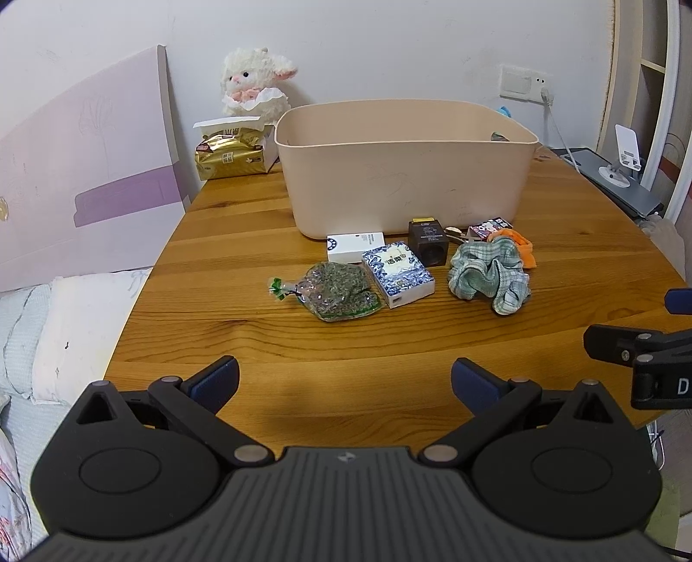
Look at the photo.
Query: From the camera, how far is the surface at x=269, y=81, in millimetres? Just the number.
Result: 524
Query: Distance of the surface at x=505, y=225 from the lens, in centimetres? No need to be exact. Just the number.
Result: 33
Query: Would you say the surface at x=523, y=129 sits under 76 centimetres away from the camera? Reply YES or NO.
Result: YES
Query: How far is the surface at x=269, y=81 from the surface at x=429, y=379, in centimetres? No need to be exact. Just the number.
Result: 58
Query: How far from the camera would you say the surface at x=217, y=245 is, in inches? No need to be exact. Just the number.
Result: 15
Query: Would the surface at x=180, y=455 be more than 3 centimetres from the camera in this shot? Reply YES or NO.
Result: YES
